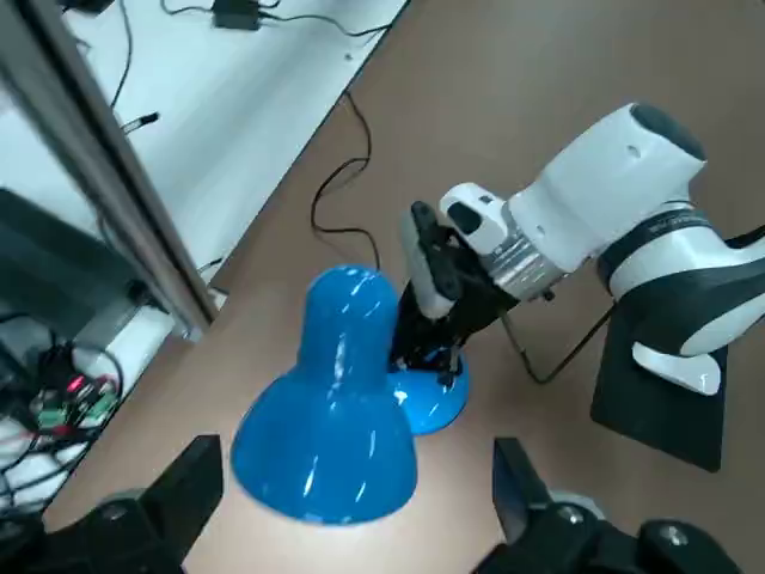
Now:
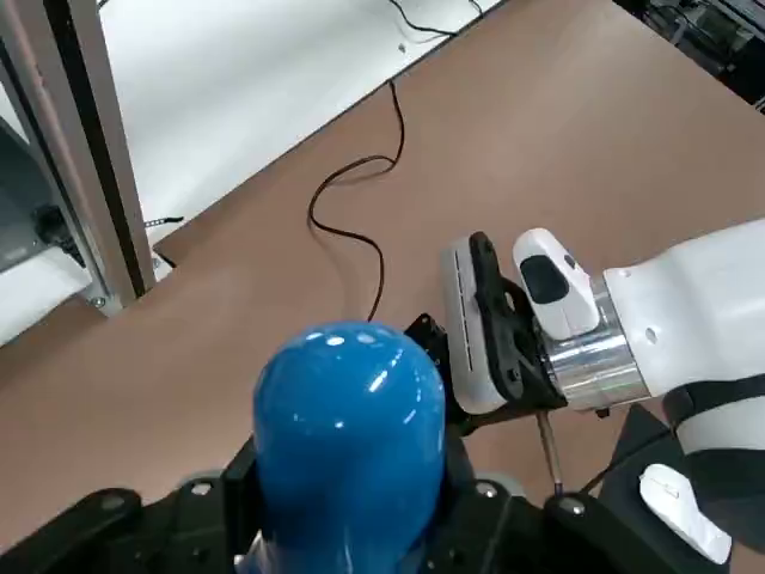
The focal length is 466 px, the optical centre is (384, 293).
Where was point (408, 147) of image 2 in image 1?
[375, 143]
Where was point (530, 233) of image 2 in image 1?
[451, 189]
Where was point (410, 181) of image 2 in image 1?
[383, 169]
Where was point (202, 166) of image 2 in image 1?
[223, 215]
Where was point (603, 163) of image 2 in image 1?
[548, 92]
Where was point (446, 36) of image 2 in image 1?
[383, 30]
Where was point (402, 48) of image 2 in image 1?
[348, 56]
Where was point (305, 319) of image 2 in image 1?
hidden
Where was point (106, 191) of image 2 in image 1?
[169, 256]
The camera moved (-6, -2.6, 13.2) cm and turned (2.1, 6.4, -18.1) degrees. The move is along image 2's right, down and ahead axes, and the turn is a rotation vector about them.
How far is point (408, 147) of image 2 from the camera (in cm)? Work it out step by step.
Same point in image 1: (375, 143)
Lens distortion: small
Corrected for the turn = (375, 143) rotated by (-2.1, -6.4, 18.1) degrees = (368, 157)
Disparity in x = 368 − 408 = -40 px
Pixels from centre = 368 − 384 = -16 px
Depth = (focal length × move right − pixels from centre × move ahead) / disparity = (466 × (-6) − (-16) × 13.2) / (-40) = (-2796 − (-211.2)) / (-40) = -2584.8 / (-40) = 64.6 cm
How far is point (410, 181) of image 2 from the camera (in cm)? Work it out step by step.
Same point in image 1: (383, 169)
Lens distortion: small
Corrected for the turn = (383, 169) rotated by (-2.1, -6.4, 18.1) degrees = (368, 184)
Disparity in x = 368 − 410 = -42 px
Pixels from centre = 368 − 384 = -16 px
Depth = (focal length × move right − pixels from centre × move ahead) / disparity = (466 × (-6) − (-16) × 13.2) / (-42) = (-2796 − (-211.2)) / (-42) = -2584.8 / (-42) = 61.5 cm
